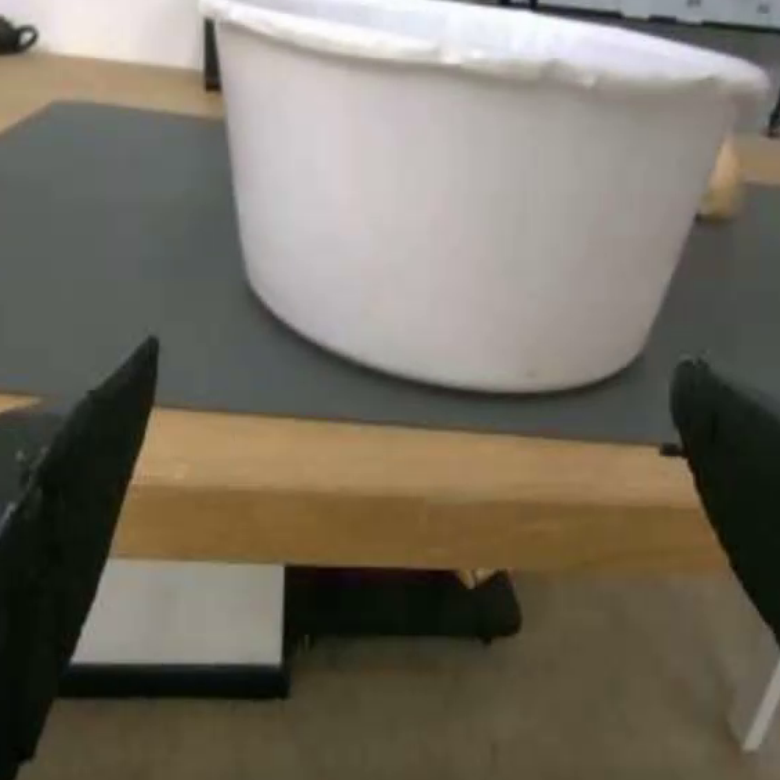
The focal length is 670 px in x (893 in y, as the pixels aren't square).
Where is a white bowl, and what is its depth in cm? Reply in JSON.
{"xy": [469, 183], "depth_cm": 21.5}
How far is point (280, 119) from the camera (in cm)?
22.5
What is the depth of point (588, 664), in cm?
128.3
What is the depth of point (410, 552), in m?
0.215
